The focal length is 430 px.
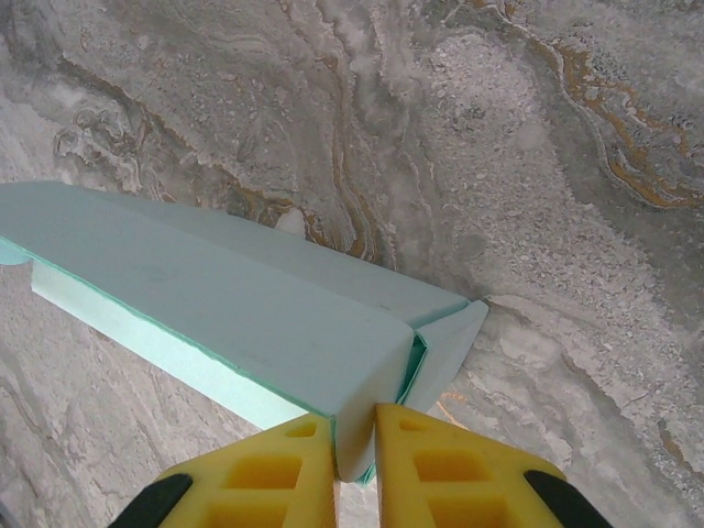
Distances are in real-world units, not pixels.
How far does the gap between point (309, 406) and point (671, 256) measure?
0.529ft

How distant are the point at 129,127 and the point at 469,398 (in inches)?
10.92

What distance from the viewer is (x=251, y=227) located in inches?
8.56

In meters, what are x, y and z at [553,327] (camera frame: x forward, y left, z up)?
(0.183, -0.086, -0.027)

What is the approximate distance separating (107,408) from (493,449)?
29.9cm

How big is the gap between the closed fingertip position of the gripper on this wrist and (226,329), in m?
0.037

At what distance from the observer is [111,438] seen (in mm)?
287

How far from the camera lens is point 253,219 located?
0.815ft

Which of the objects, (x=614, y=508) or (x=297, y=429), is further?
(x=614, y=508)

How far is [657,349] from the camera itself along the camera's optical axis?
168 millimetres

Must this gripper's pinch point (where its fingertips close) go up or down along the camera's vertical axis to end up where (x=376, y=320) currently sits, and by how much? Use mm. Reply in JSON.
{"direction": "up", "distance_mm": 21}

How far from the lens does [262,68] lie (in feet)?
0.822

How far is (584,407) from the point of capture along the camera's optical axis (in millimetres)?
177

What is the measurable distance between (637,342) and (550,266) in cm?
4.4

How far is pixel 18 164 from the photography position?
1.126 ft

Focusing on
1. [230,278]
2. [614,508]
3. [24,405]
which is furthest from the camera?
[24,405]

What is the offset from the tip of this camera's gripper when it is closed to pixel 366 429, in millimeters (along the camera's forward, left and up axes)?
(3, -2, -2)

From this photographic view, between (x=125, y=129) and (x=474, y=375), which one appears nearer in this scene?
(x=474, y=375)

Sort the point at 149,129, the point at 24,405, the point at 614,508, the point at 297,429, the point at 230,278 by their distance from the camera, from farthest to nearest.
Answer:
the point at 24,405, the point at 149,129, the point at 614,508, the point at 230,278, the point at 297,429

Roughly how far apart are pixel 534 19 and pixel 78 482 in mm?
394

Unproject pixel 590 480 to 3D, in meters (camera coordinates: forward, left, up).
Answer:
(0.175, -0.097, -0.089)

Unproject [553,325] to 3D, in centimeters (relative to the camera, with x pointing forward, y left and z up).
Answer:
(18.3, -8.6, -2.6)

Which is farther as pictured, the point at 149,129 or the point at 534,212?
the point at 149,129

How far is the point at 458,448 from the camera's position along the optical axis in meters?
0.071

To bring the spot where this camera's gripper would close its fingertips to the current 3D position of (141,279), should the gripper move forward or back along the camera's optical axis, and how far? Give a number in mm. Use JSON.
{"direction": "forward", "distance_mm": 22}

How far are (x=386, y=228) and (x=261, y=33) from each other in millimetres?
143

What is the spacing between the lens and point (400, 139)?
0.214 m
